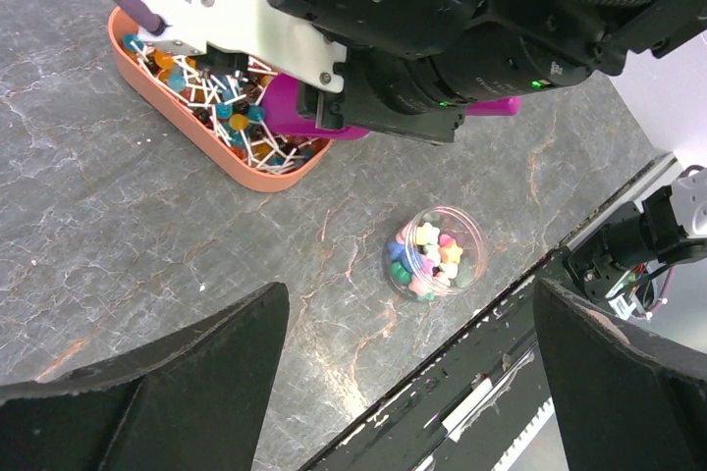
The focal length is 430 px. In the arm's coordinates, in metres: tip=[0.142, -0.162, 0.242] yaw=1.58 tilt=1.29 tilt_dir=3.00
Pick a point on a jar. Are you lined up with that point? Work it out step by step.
Jar: pixel (434, 250)
Going straight down, the gripper lands at: (279, 354)
Offset right in the picture: about 0.139 m
Offset up in the picture: about 0.106 m
Picture right, in the arm's axes = (cos(yaw), sin(yaw)) = (cos(1.58), sin(1.58)) = (-0.009, 1.000)
Picture up, in the arm's axes = (-sin(yaw), cos(yaw)) = (-1.000, -0.009)
Move = offset right * picture right + offset up * picture up = 0.139 * (-0.009, 1.000) + 0.106 * (-1.000, -0.009) = (-0.107, 0.138) m
Goal = tip + move = (0.142, -0.162) + (-0.107, 0.138) = (0.035, -0.024) m
Length of the move = sqrt((-0.107)^2 + 0.138^2) = 0.175 m
Lined up (within 0.02 m)? 0.175 >= 0.02, so no
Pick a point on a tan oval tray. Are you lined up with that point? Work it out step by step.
Tan oval tray: pixel (261, 182)
Going straight down, the gripper lands at: (279, 354)
Offset right in the picture: about -0.034 m
Offset up in the picture: about 0.134 m
Picture right, in the arm's axes = (cos(yaw), sin(yaw)) = (cos(1.58), sin(1.58)) = (-0.009, 1.000)
Picture up, in the arm's axes = (-sin(yaw), cos(yaw)) = (-1.000, -0.009)
Move = offset right * picture right + offset up * picture up = -0.034 * (-0.009, 1.000) + 0.134 * (-1.000, -0.009) = (-0.134, -0.035) m
Goal = tip + move = (0.142, -0.162) + (-0.134, -0.035) = (0.008, -0.197) m
Length of the move = sqrt((-0.134)^2 + (-0.035)^2) = 0.138 m
Lined up (within 0.02 m)? 0.138 >= 0.02, so no
